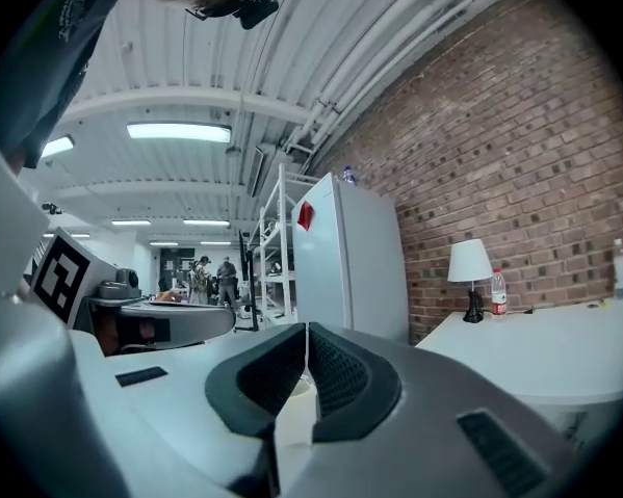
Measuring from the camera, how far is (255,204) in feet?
11.79

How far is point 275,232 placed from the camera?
136.6 cm

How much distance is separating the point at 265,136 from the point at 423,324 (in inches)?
103.35

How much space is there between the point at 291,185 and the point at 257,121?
1138 mm

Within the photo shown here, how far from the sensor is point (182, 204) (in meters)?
2.95

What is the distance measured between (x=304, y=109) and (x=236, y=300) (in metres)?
4.09

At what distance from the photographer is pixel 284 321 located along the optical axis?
1308 mm

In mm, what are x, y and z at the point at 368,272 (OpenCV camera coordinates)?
(281, 118, 747)

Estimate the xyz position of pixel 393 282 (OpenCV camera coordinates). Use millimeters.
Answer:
(473, 192, 843)

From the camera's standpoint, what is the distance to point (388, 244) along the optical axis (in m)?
0.87

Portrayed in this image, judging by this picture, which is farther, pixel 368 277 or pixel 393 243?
pixel 393 243

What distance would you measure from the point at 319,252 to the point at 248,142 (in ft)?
6.86

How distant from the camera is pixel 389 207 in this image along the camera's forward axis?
0.95 meters

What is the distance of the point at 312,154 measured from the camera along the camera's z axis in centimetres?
179.8

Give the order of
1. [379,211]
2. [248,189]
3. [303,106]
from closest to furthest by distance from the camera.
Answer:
[379,211] < [303,106] < [248,189]

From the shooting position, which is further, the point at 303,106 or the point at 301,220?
the point at 303,106

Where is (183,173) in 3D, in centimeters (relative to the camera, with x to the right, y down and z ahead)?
(-224.0, -133.4, 212.8)

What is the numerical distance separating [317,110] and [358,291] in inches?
61.83

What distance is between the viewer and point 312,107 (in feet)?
4.85

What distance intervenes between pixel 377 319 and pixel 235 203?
3.67 meters

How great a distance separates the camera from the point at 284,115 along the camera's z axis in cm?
139.0

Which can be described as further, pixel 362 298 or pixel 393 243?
pixel 393 243

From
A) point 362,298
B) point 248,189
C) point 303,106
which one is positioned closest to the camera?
point 362,298
